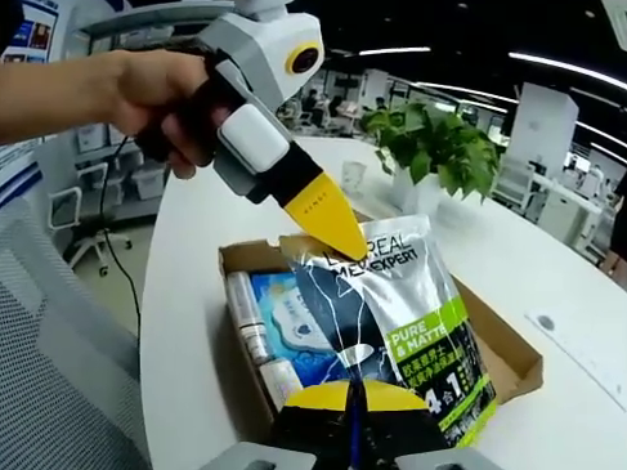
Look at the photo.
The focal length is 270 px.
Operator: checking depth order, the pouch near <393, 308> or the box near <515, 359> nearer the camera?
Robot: The pouch
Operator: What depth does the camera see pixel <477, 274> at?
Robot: 18.2 in
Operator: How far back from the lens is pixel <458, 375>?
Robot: 5.1 in
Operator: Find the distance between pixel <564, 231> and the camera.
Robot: 77.7 in
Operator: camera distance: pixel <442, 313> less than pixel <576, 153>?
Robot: Yes
